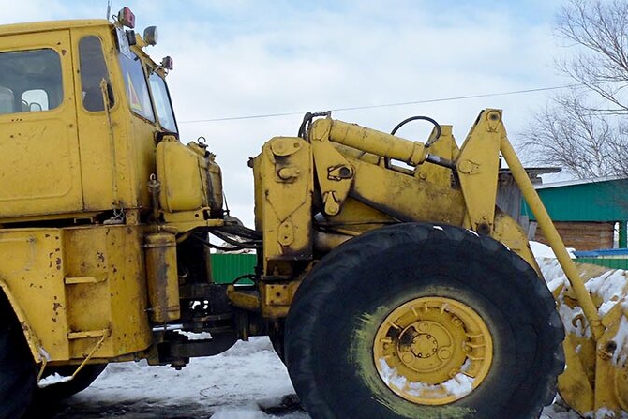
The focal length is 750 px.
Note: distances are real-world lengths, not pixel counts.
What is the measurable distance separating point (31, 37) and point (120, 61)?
21.9 inches

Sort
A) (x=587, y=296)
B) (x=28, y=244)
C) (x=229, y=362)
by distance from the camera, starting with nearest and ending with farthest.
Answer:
1. (x=28, y=244)
2. (x=587, y=296)
3. (x=229, y=362)

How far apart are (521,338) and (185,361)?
2.13 meters

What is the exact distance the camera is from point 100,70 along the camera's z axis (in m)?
4.55

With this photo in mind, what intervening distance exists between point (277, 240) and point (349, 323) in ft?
2.41

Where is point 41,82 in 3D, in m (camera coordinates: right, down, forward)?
(-1.69, -0.78, 4.54)

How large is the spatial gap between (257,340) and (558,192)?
15.6m

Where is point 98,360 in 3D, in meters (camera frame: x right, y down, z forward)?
(-1.29, 0.90, 4.36)

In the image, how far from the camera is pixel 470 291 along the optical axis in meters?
4.45

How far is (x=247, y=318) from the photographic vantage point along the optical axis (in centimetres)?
510

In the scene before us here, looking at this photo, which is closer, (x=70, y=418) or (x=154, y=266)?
(x=154, y=266)

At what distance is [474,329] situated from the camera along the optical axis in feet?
14.7

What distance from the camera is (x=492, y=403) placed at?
4.40 meters

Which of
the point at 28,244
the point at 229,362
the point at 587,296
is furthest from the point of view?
the point at 229,362

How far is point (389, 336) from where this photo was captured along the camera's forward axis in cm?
450

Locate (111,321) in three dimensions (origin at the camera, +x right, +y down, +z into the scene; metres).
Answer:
(-1.20, 0.66, 4.31)

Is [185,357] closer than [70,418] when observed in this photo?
Yes

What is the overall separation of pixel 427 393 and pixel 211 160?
2373 millimetres

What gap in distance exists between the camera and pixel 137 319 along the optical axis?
14.6 feet

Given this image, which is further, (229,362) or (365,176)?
(229,362)

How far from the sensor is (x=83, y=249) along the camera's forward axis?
434cm

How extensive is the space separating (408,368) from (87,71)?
2.66 meters

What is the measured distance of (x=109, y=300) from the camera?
4.31 m
